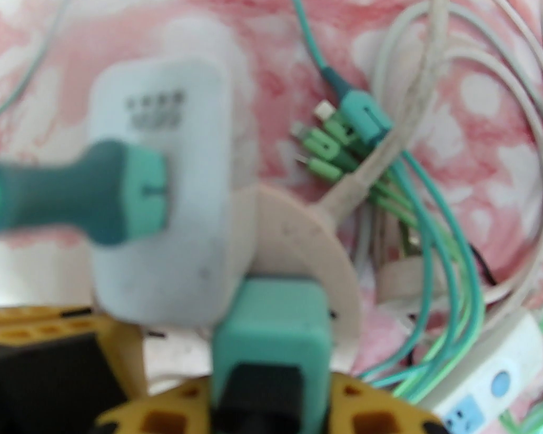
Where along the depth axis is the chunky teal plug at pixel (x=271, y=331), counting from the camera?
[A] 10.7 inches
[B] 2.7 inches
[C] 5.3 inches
B
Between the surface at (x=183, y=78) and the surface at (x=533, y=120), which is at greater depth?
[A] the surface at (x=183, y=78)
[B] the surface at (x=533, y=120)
B
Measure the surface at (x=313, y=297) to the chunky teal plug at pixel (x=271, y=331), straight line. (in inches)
0.8 inches.
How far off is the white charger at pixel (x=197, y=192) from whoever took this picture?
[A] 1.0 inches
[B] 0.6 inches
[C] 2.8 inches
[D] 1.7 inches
C
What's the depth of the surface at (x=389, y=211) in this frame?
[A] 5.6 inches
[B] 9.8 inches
A
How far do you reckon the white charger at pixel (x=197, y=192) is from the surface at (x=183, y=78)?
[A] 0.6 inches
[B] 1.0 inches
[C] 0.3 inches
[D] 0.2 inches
B
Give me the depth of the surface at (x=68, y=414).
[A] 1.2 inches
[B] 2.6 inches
B
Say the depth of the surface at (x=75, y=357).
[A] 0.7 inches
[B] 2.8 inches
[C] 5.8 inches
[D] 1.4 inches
B
